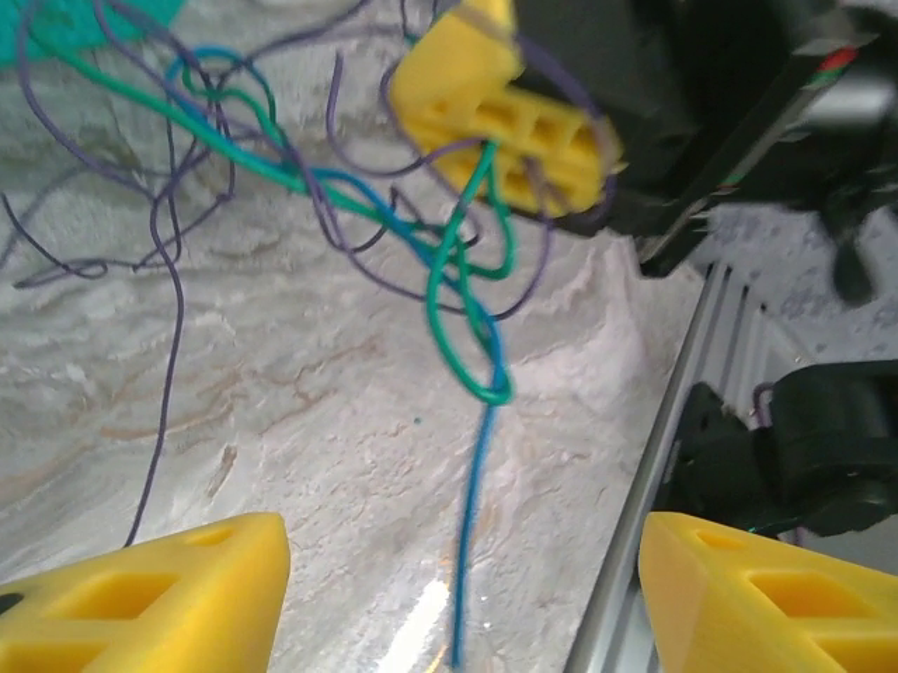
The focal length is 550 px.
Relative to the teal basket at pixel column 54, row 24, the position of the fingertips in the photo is lower.
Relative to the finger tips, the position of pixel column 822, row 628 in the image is lower.
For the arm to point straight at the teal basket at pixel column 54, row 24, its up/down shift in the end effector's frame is 0.094 metres up.
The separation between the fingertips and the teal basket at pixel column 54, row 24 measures 0.307 metres.
